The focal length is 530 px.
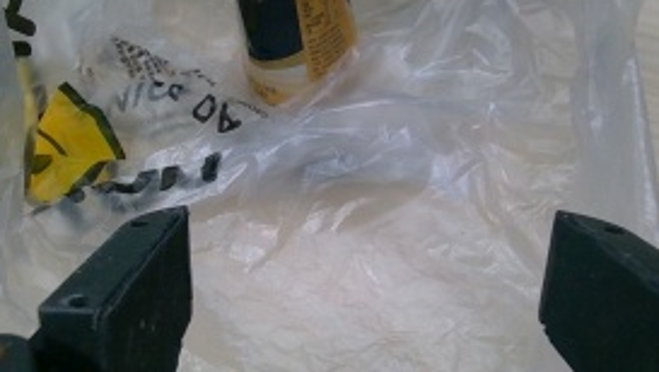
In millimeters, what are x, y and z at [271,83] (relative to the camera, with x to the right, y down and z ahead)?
(-28, -49, 250)

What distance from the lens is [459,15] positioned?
26.8cm

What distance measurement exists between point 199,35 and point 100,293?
0.258m

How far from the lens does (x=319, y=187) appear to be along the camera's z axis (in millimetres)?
219

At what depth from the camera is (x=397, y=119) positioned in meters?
0.219

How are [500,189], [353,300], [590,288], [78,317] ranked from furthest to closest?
[500,189], [353,300], [590,288], [78,317]

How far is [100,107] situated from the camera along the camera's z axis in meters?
0.251

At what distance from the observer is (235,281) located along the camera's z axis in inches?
8.02

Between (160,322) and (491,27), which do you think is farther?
(491,27)

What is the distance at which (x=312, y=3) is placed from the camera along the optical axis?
0.737 feet

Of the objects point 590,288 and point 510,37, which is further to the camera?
point 510,37

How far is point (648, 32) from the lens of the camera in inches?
10.96

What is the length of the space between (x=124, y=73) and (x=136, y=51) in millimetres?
15

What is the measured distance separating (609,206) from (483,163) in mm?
51

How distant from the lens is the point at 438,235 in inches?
8.20

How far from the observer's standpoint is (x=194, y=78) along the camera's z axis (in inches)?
10.13

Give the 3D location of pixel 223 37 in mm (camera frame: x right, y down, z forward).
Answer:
(-60, -84, 297)

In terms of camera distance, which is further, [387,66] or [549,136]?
[387,66]

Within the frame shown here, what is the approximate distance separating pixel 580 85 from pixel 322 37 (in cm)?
12.1

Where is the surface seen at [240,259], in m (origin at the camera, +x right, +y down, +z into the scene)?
(-0.036, 0.030, 0.210)

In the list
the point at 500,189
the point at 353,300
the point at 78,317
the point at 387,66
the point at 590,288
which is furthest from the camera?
the point at 387,66

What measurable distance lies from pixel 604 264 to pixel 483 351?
4.15 inches

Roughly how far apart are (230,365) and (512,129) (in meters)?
0.152
